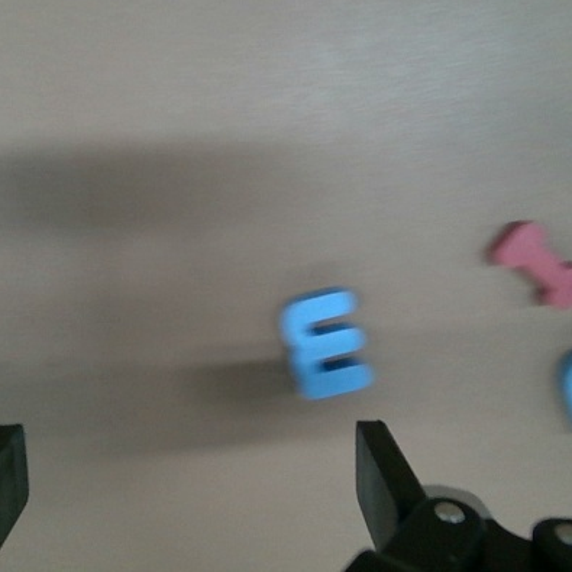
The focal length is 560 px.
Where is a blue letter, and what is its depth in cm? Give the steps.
Location: (325, 345)
Opposite edges: (313, 294), (337, 394)
Size in the image = sqrt((337 - 313)**2 + (394 - 294)**2) = 103 px
Actual size ~ 3.7 cm
Depth = focal length * actual size / size in the image = 560 * 3.7 / 103 = 20.1 cm
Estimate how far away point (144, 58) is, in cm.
18.7
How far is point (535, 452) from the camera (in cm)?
20.6
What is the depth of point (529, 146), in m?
0.189
